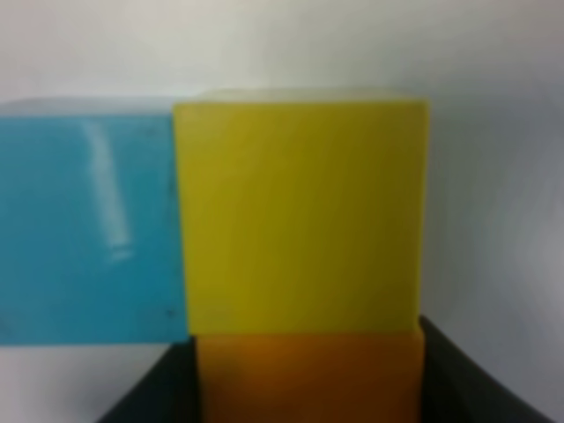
The distance from the camera to the orange cube @ (307, 378) is 10.2 cm.
As far as I can tell, pixel (433, 155) is 12.1 cm from the camera.
Pixel (493, 141) lies at roughly 12.1 cm from the camera.
The z-distance from the camera to pixel (62, 32) is 11.3 cm.
